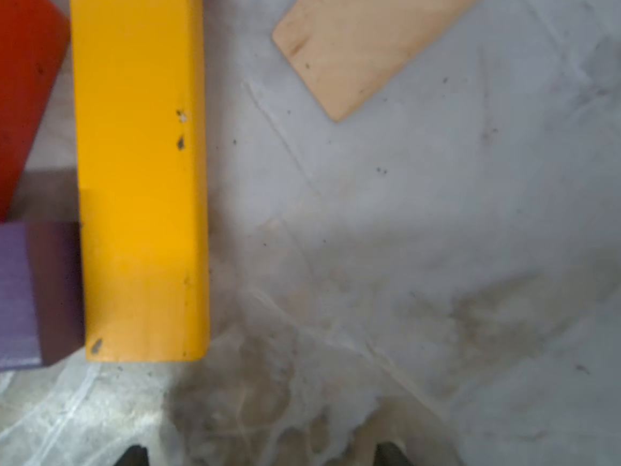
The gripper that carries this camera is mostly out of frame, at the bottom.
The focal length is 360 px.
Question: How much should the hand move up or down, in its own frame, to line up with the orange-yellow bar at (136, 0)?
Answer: 10.0 cm up

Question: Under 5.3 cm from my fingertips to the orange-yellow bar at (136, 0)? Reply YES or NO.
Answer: NO

